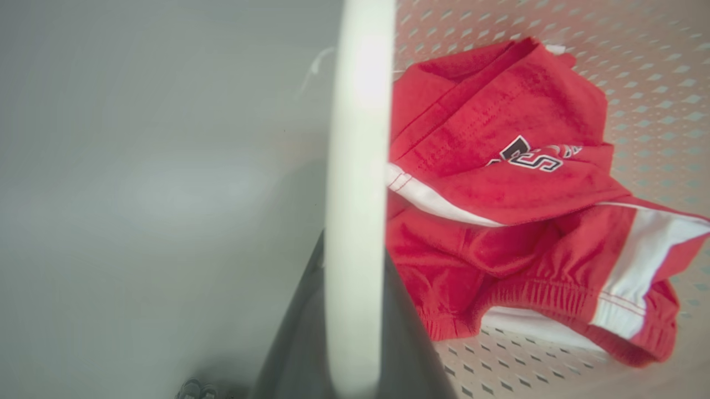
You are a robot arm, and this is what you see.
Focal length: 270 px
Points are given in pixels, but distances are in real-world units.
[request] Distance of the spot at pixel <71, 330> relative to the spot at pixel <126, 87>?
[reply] 23.2 centimetres
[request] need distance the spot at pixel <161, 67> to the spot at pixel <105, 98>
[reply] 5.8 centimetres
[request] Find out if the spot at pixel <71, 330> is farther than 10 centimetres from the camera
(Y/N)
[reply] Y
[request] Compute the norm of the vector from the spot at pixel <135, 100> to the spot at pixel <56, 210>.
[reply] 12.3 centimetres
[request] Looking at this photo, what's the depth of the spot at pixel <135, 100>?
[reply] 23.8 centimetres
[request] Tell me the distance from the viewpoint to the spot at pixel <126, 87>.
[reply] 23.6 centimetres
